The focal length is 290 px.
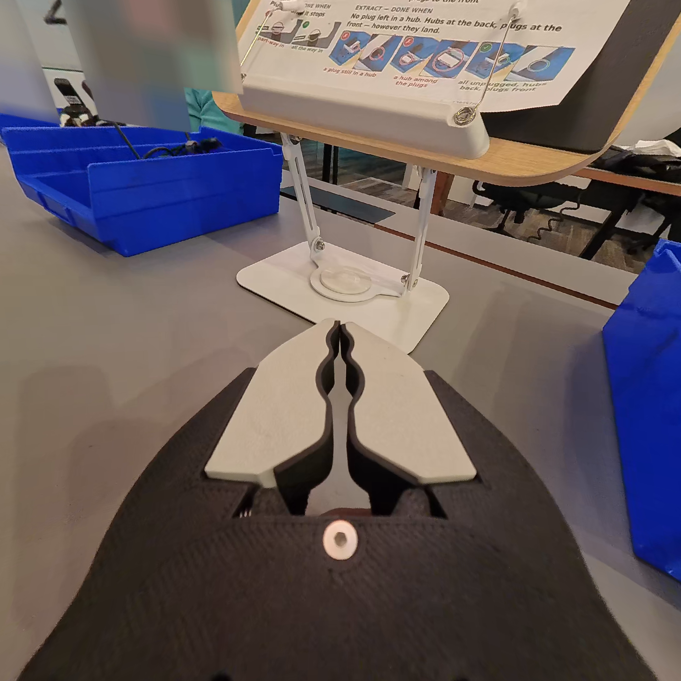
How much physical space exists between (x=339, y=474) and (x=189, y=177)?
1.263 ft

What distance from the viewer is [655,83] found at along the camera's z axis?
272.4 cm

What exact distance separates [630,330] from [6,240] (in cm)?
69.4

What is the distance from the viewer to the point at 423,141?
18.5cm

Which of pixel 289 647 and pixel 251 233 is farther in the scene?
pixel 251 233

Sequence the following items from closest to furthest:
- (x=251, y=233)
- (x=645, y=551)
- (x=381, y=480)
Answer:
(x=381, y=480)
(x=645, y=551)
(x=251, y=233)

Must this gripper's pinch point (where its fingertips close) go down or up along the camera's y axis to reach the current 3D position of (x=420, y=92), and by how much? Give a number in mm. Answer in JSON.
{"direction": "up", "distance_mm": 160}

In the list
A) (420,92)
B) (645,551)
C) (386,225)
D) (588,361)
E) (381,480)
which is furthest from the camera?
(386,225)

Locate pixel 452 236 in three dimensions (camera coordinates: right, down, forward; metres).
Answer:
(0.203, -0.190, 0.521)

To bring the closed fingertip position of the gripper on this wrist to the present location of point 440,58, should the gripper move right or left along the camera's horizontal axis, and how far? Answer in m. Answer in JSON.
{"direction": "right", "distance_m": 0.068}

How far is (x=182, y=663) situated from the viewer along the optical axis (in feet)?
0.124

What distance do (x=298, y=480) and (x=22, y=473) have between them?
7.76 inches

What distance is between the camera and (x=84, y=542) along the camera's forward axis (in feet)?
0.466

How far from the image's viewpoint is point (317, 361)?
0.326 feet

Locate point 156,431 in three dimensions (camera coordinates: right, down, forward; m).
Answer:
(-0.121, 0.060, 0.189)

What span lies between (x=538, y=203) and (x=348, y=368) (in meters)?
2.561

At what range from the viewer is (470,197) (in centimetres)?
359.2

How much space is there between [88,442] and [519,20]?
0.380 meters

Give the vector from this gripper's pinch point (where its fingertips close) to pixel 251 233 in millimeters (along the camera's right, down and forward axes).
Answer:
(-137, -156, 294)

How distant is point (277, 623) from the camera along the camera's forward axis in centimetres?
4.1

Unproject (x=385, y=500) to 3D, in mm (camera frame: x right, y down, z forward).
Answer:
(11, 41, 73)

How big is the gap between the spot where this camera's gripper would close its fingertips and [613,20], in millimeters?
233

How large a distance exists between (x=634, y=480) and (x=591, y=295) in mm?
308

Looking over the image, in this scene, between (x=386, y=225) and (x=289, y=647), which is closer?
(x=289, y=647)

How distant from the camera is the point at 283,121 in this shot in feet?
0.784

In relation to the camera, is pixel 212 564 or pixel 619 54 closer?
pixel 212 564

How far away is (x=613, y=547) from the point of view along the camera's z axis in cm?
16.4
